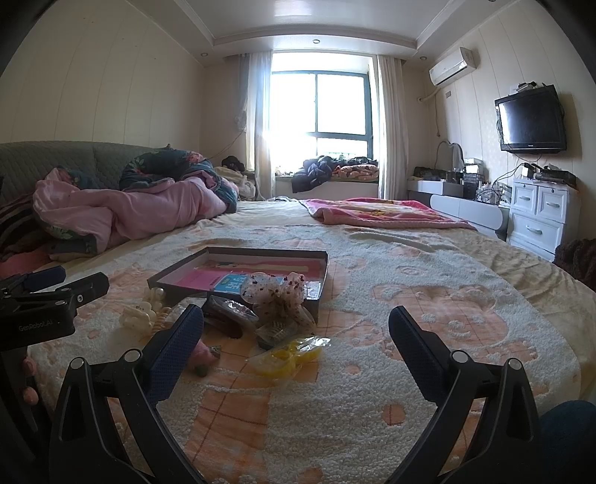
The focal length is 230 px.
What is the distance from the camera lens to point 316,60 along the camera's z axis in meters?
2.63

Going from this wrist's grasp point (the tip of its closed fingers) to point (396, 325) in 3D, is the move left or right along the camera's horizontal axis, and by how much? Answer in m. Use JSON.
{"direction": "right", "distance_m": 0.047}

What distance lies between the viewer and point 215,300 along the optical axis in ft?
0.97

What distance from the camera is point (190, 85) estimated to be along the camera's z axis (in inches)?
89.92

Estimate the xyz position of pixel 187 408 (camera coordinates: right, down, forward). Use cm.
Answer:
(-9.8, 14.8, 15.1)

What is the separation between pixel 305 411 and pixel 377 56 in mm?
3692

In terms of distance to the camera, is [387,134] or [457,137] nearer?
[457,137]

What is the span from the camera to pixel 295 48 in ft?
7.52

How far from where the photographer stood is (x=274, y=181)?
2862 mm

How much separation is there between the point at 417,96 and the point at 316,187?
2.09 metres

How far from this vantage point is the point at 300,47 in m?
2.27

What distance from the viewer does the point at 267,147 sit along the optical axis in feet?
8.77

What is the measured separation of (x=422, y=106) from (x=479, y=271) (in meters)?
3.22

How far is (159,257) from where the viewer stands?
577 mm

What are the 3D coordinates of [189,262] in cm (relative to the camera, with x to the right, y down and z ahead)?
(-23.8, 4.0, 47.6)

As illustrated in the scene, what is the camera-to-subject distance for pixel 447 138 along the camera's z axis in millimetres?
2246

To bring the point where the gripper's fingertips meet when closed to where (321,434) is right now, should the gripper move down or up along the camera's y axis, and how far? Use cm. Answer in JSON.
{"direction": "down", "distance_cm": 11.5}

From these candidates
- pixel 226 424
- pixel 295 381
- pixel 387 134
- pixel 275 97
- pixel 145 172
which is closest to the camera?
pixel 226 424

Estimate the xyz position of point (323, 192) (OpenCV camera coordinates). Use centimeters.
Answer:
(36.8, -67.6, 292.4)

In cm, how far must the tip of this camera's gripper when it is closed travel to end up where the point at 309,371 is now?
11.8

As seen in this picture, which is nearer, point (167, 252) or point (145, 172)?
point (167, 252)

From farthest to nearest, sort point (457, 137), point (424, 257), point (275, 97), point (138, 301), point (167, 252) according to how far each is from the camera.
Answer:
point (275, 97) > point (457, 137) > point (167, 252) > point (424, 257) > point (138, 301)

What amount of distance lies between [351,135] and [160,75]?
2.88m

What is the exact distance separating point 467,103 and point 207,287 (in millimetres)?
2948

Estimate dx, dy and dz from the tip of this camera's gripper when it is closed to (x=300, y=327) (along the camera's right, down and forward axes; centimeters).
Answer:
(0.4, 6.5, 13.9)

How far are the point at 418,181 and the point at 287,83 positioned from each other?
2.52 meters

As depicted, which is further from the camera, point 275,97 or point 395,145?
point 275,97
